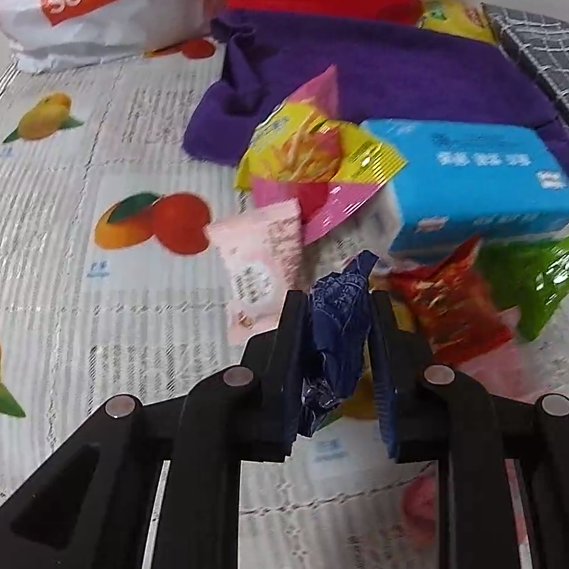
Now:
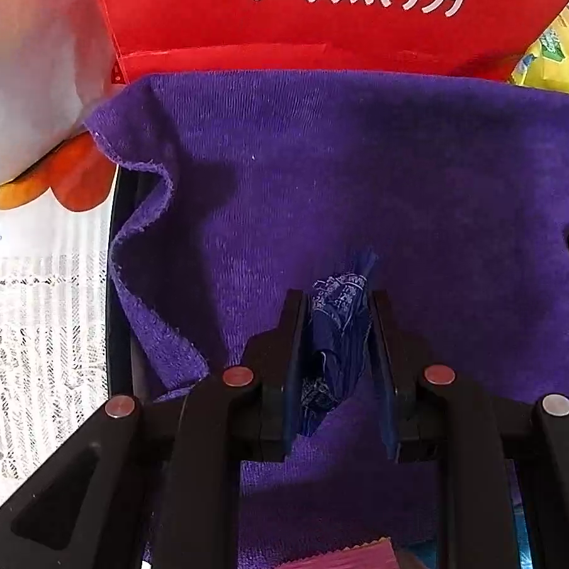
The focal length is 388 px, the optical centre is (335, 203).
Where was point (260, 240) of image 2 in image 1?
[285, 68]
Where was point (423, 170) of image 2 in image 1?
[362, 57]
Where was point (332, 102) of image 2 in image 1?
[319, 27]
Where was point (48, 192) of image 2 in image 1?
[179, 53]
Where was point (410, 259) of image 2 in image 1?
[353, 80]
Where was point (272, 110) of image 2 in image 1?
[292, 28]
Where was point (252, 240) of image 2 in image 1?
[281, 68]
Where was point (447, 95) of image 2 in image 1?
[373, 28]
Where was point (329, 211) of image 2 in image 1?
[316, 63]
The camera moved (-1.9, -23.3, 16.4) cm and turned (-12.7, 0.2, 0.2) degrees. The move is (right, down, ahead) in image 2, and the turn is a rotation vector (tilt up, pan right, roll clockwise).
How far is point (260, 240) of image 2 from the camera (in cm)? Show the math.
In image 1: (285, 68)
Lens distortion: too large to triangulate
Estimated depth ≈ 17.2 cm
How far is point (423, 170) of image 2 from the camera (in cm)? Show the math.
In image 1: (362, 57)
Lens distortion: too large to triangulate
Estimated depth ≈ 20.3 cm
